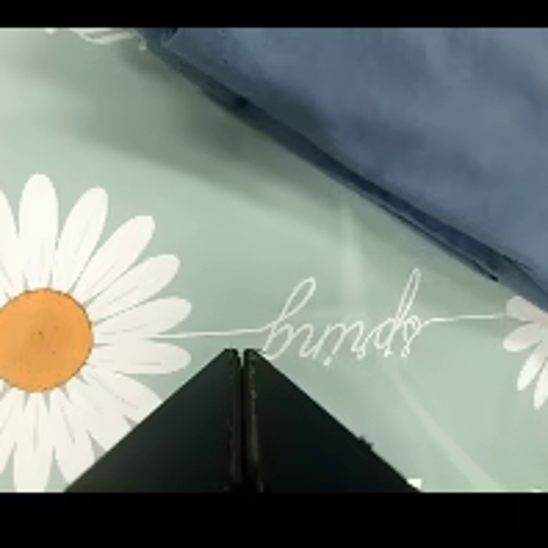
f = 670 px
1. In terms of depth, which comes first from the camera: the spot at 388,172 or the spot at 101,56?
the spot at 101,56
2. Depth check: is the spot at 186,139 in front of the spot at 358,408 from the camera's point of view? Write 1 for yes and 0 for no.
1
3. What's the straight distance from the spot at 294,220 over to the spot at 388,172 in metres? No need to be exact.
around 0.05 m
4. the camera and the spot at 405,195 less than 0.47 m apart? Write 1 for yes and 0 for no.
1
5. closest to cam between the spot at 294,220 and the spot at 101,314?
the spot at 101,314
